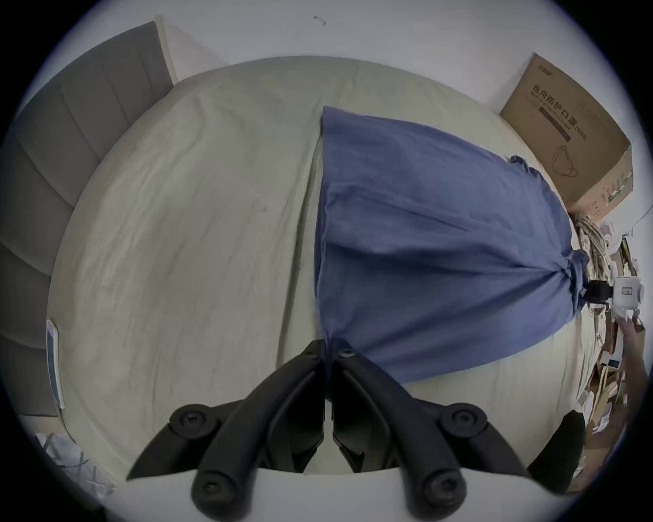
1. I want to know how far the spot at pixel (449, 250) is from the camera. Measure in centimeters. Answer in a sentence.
In camera coordinates, the spot at pixel (449, 250) has a depth of 16.4 cm.
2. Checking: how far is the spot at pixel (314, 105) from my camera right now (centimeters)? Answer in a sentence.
In this image, the depth of the spot at pixel (314, 105) is roughly 24.3 cm.
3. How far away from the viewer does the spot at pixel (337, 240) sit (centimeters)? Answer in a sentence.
From the lens, the spot at pixel (337, 240) is about 15.8 cm away.
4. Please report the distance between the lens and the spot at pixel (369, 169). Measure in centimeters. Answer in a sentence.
Seen from the camera, the spot at pixel (369, 169) lies at a depth of 19.3 cm.
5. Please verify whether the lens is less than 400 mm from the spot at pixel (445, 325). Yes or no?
yes
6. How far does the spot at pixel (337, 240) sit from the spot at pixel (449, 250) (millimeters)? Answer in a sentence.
Measured in 3D, the distance from the spot at pixel (449, 250) to the spot at pixel (337, 240) is 110 mm.
